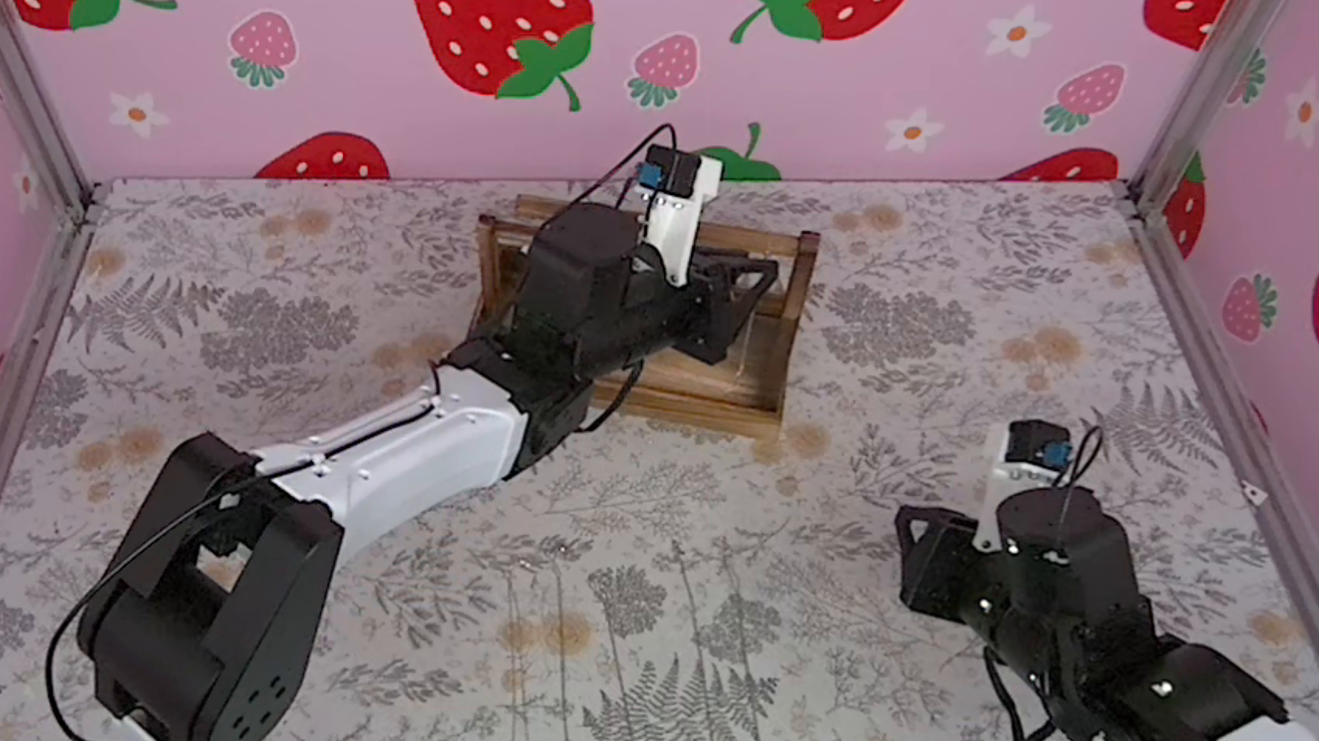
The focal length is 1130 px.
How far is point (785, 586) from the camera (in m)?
0.947
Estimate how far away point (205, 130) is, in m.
1.219
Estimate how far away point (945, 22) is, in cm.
112.4
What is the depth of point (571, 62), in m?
1.158
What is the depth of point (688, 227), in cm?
77.7
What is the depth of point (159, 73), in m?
1.134
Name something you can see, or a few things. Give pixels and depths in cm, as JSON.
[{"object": "wooden jewelry display stand", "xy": [747, 391], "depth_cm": 105.1}, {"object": "silver chain necklace", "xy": [515, 574], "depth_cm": 95.8}]
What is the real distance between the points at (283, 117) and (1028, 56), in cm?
76.9
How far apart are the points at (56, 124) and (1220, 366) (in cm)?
122.6
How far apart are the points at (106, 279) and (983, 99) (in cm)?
93.2
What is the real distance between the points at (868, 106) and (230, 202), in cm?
69.4
